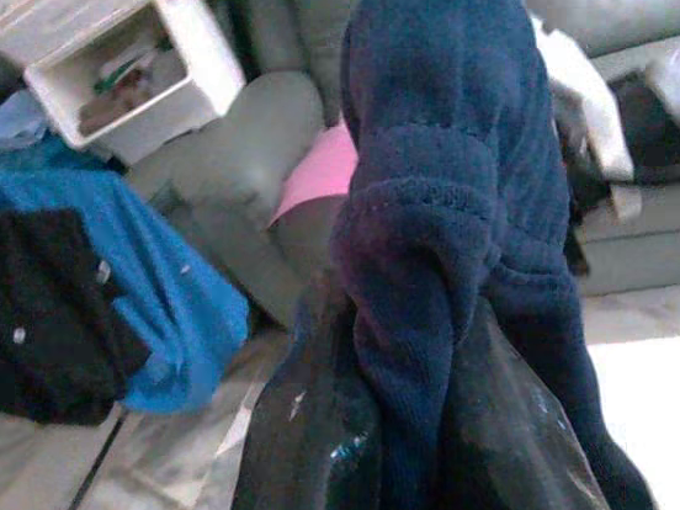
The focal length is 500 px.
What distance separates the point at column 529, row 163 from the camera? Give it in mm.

95 mm

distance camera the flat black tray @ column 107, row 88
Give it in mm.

can't see any flat black tray

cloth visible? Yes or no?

yes

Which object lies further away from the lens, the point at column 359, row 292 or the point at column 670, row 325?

the point at column 670, row 325

